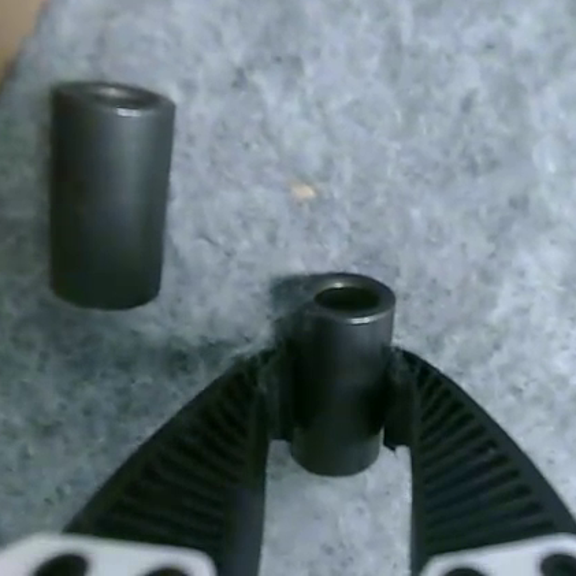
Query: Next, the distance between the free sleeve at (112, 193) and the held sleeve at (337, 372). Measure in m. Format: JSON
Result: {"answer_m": 0.053}
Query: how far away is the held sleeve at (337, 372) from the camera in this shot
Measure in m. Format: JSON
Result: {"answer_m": 0.115}
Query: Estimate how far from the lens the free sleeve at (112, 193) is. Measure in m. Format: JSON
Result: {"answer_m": 0.113}
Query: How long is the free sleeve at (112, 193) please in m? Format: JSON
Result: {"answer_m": 0.044}
